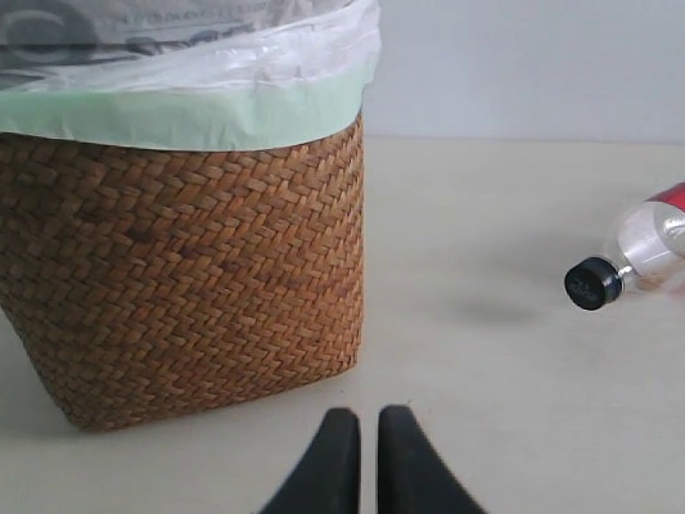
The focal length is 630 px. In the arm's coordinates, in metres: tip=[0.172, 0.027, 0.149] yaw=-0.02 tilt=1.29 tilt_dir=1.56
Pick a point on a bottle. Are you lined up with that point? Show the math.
Bottle: at (676, 234)
Spot straight below the gripper: below the picture
Offset right in the picture ≈ 0.193 m
Offset up in the picture ≈ 0.265 m
Picture right, in the arm's axes = (cos(yaw), sin(yaw)) = (cos(-0.02), sin(-0.02)) = (1.000, -0.020)
Picture up, in the arm's axes = (-sin(yaw), cos(yaw)) = (0.020, 1.000)
Move = offset right × picture right + offset up × picture up = 0.193 × (1.000, -0.020) + 0.265 × (0.020, 1.000) = (0.198, 0.261) m
Target = tip + move = (0.172, 0.027) + (0.198, 0.261) = (0.370, 0.288) m
Length of the move = √(0.198² + 0.261²) = 0.328 m
Lined up (within 0.02 m)? 0.328 ≥ 0.02, so no
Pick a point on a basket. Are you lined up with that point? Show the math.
Basket: at (167, 283)
Spot straight below the gripper: below the picture
Offset right in the picture ≈ -0.090 m
Offset up in the picture ≈ 0.146 m
Picture right, in the arm's axes = (cos(yaw), sin(yaw)) = (cos(-0.02), sin(-0.02)) = (1.000, -0.020)
Picture up, in the arm's axes = (-sin(yaw), cos(yaw)) = (0.020, 1.000)
Move = offset right × picture right + offset up × picture up = -0.090 × (1.000, -0.020) + 0.146 × (0.020, 1.000) = (-0.087, 0.148) m
Target = tip + move = (0.172, 0.027) + (-0.087, 0.148) = (0.085, 0.175) m
Length of the move = √((-0.087)² + 0.148²) = 0.172 m
Lined up (within 0.02 m)? 0.172 ≥ 0.02, so no
